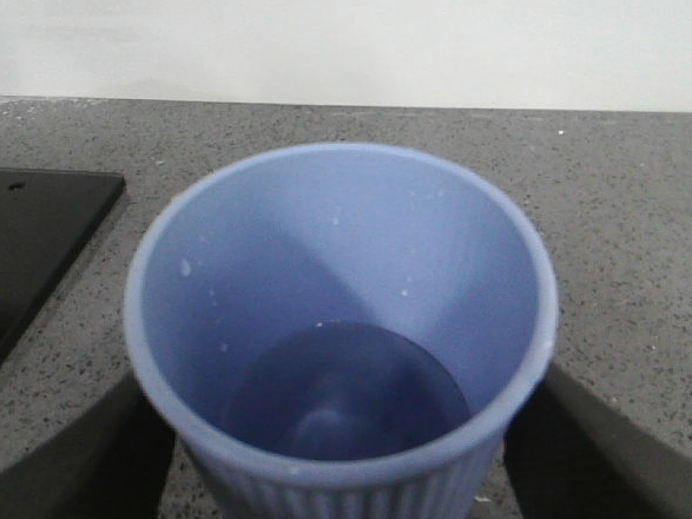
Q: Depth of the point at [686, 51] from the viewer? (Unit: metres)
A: Roughly 0.356 metres from the viewpoint.
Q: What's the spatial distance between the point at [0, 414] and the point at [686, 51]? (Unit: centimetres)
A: About 40.9 centimetres, straight-line.
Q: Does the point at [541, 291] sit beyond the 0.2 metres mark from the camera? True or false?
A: False
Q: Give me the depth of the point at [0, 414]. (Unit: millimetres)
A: 214 millimetres from the camera.
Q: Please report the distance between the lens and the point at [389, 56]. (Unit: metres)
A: The camera is 0.369 metres from the point at [389, 56].
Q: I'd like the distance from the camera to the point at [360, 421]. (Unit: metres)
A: Estimated at 0.152 metres.
